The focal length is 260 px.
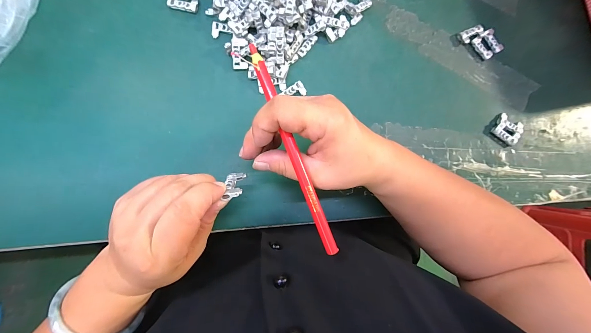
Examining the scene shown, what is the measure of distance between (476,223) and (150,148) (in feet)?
1.055

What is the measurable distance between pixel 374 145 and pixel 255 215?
0.144 m

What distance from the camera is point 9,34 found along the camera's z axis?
22.6 cm

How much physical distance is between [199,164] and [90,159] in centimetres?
10.7

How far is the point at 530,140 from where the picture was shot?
31.9 centimetres

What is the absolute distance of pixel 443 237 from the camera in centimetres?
24.4

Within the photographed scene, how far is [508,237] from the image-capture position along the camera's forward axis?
23.8 centimetres

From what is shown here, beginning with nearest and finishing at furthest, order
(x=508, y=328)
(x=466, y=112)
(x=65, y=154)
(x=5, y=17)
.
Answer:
(x=508, y=328)
(x=5, y=17)
(x=65, y=154)
(x=466, y=112)

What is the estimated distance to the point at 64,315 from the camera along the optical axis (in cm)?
20.0

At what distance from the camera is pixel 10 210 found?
253 millimetres

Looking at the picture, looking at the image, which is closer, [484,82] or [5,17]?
[5,17]

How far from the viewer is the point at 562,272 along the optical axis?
23.2cm

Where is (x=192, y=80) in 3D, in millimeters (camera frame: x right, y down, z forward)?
(-111, -93, 283)

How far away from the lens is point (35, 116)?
0.863 ft

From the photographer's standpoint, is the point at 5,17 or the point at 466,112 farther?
the point at 466,112

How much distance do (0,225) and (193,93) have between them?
221mm

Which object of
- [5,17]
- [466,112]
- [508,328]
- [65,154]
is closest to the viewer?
[508,328]

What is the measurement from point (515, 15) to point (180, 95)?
0.415m

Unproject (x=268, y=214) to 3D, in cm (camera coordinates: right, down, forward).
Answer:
(-2.8, 5.1, 27.8)

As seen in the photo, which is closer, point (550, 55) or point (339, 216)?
point (339, 216)

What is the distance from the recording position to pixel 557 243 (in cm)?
24.6

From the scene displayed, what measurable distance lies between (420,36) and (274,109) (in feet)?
0.812

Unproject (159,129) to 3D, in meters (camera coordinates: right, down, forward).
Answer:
(-0.141, -0.038, 0.272)
